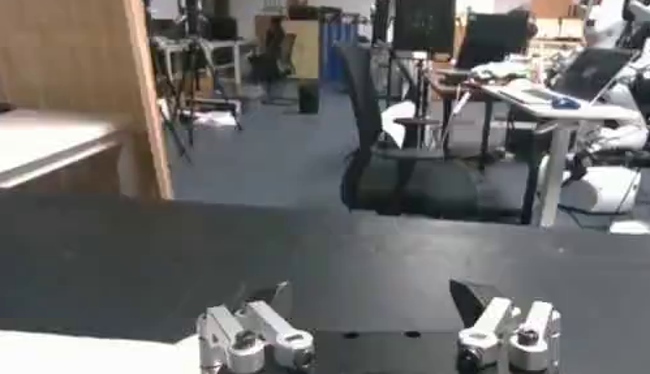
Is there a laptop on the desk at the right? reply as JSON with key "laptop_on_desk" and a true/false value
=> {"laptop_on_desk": true}
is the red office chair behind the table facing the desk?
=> The chair is black, not red.
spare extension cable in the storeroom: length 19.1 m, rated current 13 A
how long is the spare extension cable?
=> 19.1 m
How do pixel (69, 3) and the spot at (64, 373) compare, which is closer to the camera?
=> spot at (64, 373)
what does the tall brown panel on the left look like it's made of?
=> It looks like it's made of wood.
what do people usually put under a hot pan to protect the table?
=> A trivet
